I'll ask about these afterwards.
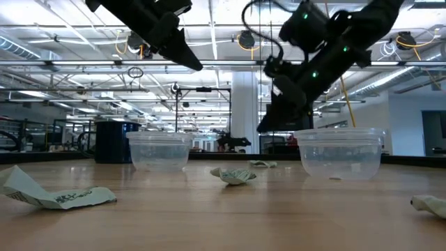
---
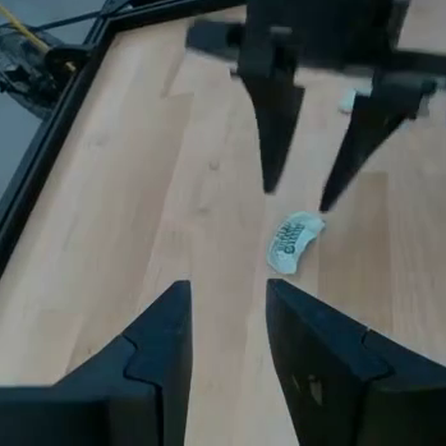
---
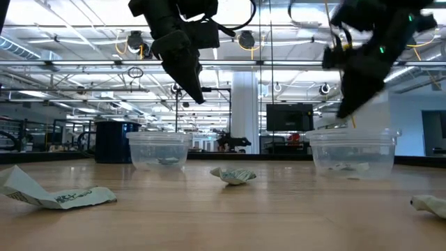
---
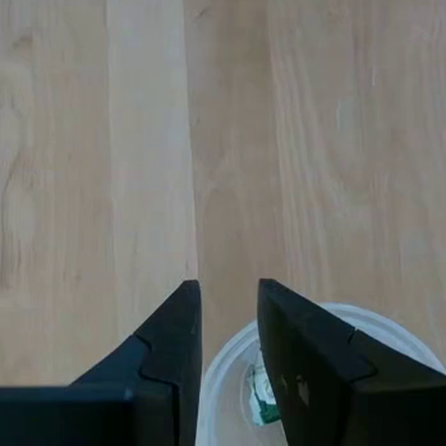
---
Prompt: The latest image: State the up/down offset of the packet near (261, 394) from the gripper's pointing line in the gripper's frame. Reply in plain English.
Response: Move 9.6 cm down.

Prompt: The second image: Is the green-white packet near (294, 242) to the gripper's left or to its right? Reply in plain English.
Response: The green-white packet near (294, 242)? right.

